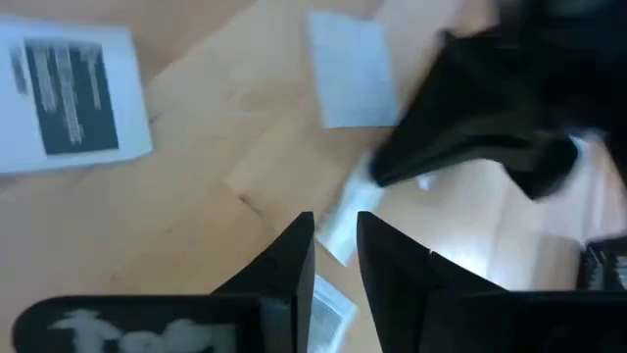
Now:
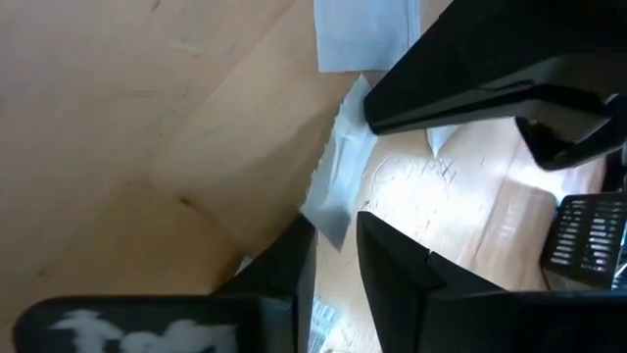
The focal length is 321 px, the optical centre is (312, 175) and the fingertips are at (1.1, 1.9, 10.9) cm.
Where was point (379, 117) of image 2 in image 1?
[384, 169]
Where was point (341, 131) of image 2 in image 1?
[351, 188]
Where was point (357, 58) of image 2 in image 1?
[358, 119]
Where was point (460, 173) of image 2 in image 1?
[459, 214]
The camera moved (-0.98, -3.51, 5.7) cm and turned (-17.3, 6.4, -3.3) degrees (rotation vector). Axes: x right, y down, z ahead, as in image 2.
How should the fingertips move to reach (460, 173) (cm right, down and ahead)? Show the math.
In image 1: (459, 214)
Lens distortion: small
Without the rotation = (459, 214) rotated by (17.3, -6.4, 3.3) degrees = (418, 124)
Shift in y = 124 - 173 = -49 px
Pixels from centre = 124 - 175 = -51 px
Depth = (focal length × move down - pixels from centre × move ahead) / shift = (321 × (-3.51) - (-51) × 5.7) / (-49) = (-1126.71 - (-290.7)) / (-49) = -836.01 / (-49) = 17.1 cm
Right of the camera = (x - centre x) × depth / focal length = (460 - 312) × 17.1 / 321 = 7.9 cm
Down from the camera = (y - centre y) × depth / focal length = (173 - 175) × 17.1 / 321 = -0.1 cm
From the fingertips = (right, down, depth) - fingertips = (7.9, -0.1, 17.1) - (1.1, 1.9, 10.9) = (6.8, -2.0, 6.2) cm
Between the fingers? no
